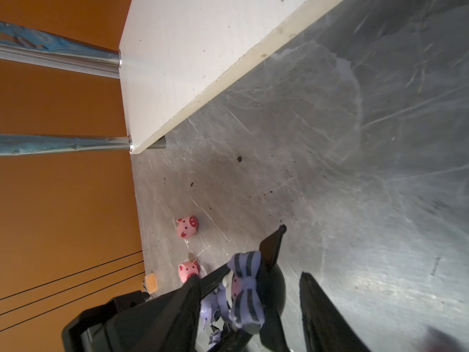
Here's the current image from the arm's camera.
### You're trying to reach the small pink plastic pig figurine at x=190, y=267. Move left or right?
left

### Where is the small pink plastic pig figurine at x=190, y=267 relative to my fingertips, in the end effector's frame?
left 10.1 cm / down 21.3 cm / forward 18.0 cm

